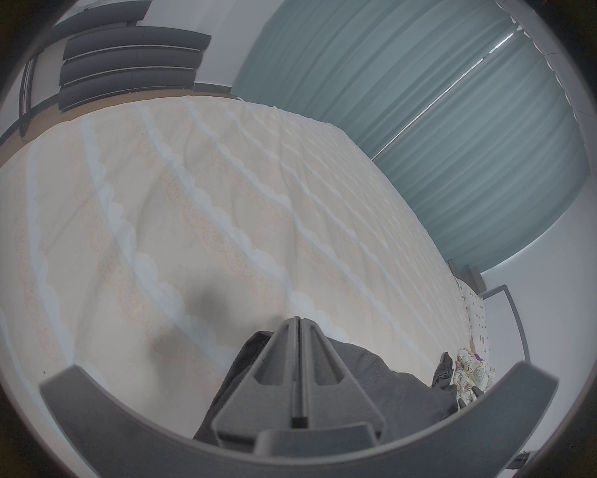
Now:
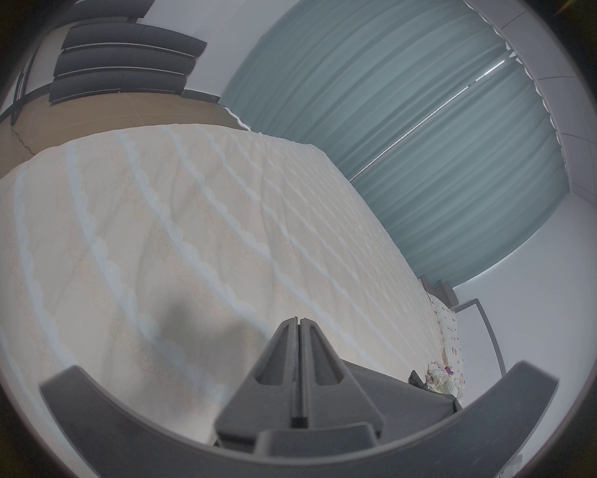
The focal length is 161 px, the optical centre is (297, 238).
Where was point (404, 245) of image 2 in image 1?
[431, 226]
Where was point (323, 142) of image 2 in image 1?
[341, 122]
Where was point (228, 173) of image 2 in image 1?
[244, 135]
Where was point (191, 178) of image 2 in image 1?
[205, 136]
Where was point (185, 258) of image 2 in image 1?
[195, 201]
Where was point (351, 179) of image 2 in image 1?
[372, 158]
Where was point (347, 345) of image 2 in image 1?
[380, 315]
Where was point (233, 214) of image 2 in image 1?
[250, 168]
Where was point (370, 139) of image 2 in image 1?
[389, 115]
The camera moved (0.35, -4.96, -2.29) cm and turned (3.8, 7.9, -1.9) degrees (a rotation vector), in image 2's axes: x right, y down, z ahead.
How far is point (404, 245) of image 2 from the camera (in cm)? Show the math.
Match in image 1: (431, 226)
Lens distortion: too large to triangulate
Estimated depth ~ 142.9 cm
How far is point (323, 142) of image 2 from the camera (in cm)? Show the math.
Match in image 1: (341, 122)
Lens distortion: too large to triangulate
Estimated depth ~ 131.4 cm
